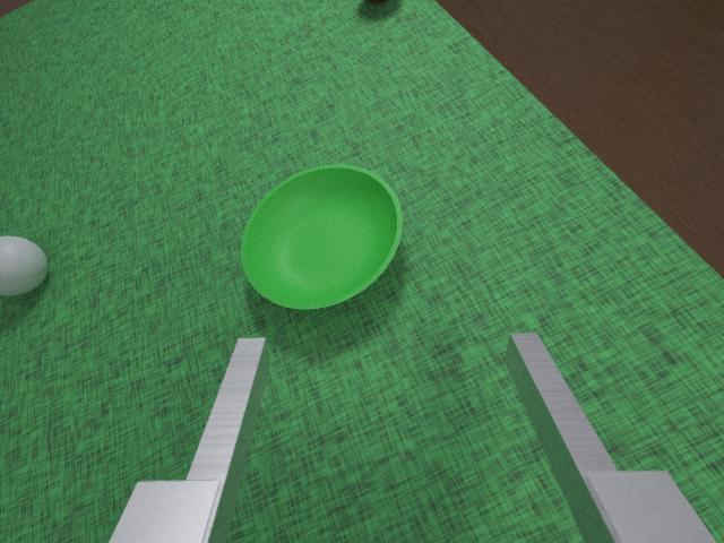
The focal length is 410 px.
Q1. Give me the direct distance from the surface at x=572, y=113 to the surface at x=77, y=283.
(1) 2979mm
(2) 1376mm
(3) 6450mm
(4) 13963mm
A1. (2)

Q2. Give me the direct distance from the ball at x=20, y=266 to the bowl at x=321, y=236.
(1) 116mm
(2) 211mm
A2. (2)

Q3. Give me the direct distance from the surface at x=421, y=329 to the surface at x=173, y=7.
(1) 269mm
(2) 473mm
(3) 153mm
(4) 87mm
A3. (2)

Q4. Give me the direct distance from the surface at x=419, y=9 to the surface at x=438, y=177.
(1) 183mm
(2) 99mm
(3) 338mm
(4) 624mm
A4. (1)

Q5. farther from camera: the ball at x=20, y=266 or the surface at x=421, y=329?
(1) the ball at x=20, y=266
(2) the surface at x=421, y=329
A5. (1)

Q6. Does the bowl at x=321, y=236 or the surface at x=173, y=7 sit farther from the camera?
(1) the bowl at x=321, y=236
(2) the surface at x=173, y=7
A6. (2)

Q7. How far does the camera sit from the surface at x=572, y=113?
(1) 1264mm
(2) 628mm
A7. (1)

